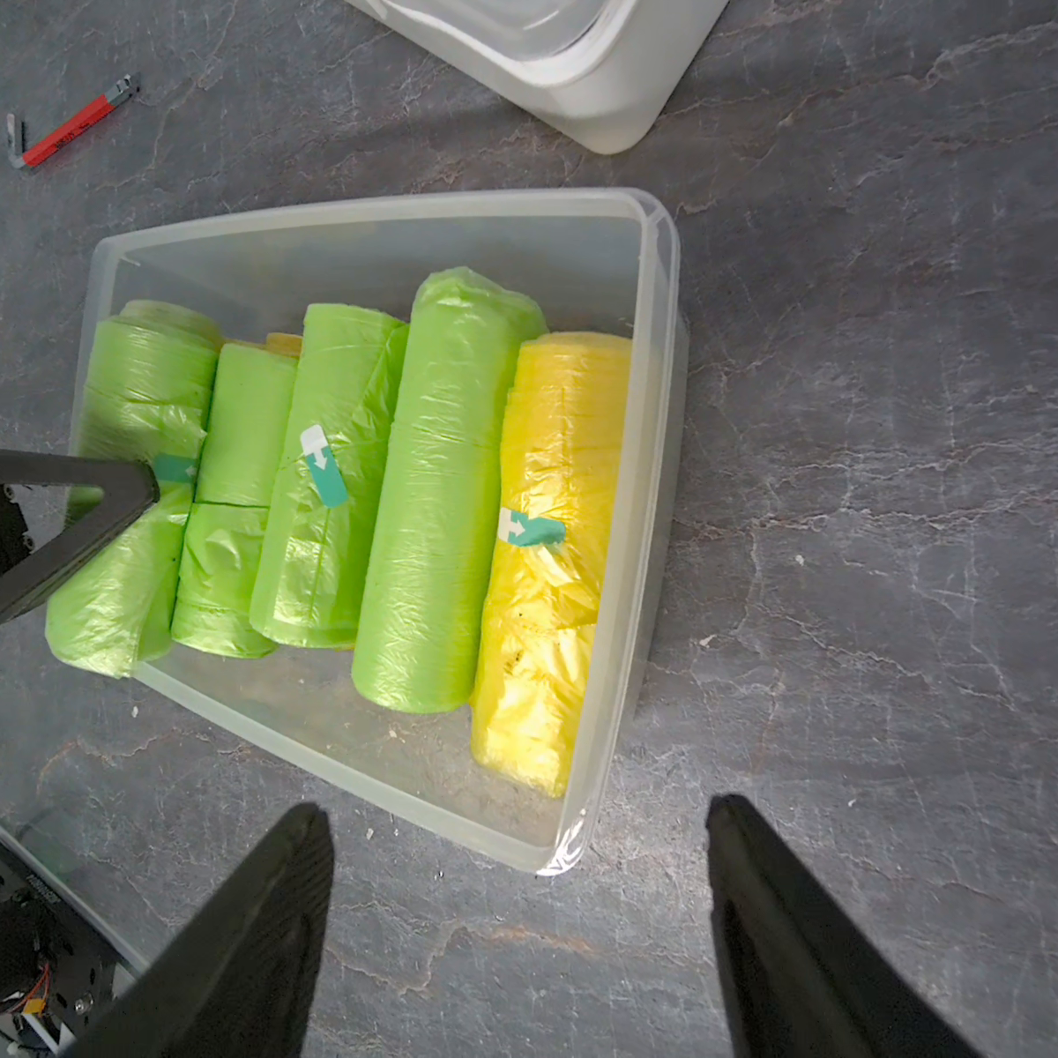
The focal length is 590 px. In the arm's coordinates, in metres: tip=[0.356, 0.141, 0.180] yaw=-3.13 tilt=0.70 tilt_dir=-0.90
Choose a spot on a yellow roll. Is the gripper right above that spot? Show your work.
Yellow roll: pixel (558, 460)
Going straight down, the gripper lands at: (702, 670)
Offset right in the image ≈ -0.027 m
Offset up in the image ≈ 0.071 m
Image right, in the arm's axes = (cos(yaw), sin(yaw)) = (cos(-3.13), sin(-3.13)) = (-1.000, -0.012)
Image up, in the arm's axes = (-sin(yaw), cos(yaw)) = (0.012, -1.000)
Move = offset right × image right + offset up × image up = -0.027 × (-1.000, -0.012) + 0.071 × (0.012, -1.000) = (0.028, -0.071) m
New position = tip + move = (0.356, 0.141) + (0.028, -0.071) = (0.384, 0.070) m
Length of the move = √(0.028² + (-0.071)²) = 0.076 m
Lined up (within 0.02 m)? 0.076 ≥ 0.02, so no
